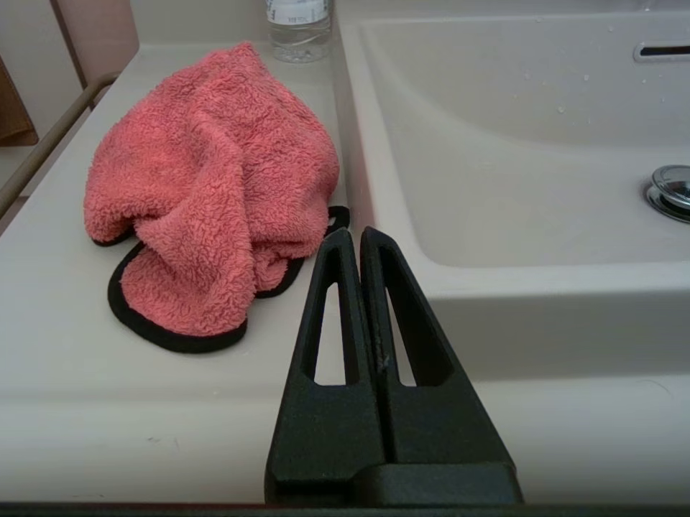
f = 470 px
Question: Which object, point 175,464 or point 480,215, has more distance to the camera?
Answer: point 480,215

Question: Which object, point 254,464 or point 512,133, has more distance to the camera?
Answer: point 512,133

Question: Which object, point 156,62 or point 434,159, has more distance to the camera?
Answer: point 156,62

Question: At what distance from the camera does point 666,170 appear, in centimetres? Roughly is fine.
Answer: 44 cm

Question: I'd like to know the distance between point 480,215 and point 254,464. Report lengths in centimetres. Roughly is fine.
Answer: 29 cm

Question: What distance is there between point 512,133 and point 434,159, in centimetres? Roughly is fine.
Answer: 10 cm

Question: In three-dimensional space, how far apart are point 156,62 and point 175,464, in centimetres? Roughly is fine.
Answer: 47 cm

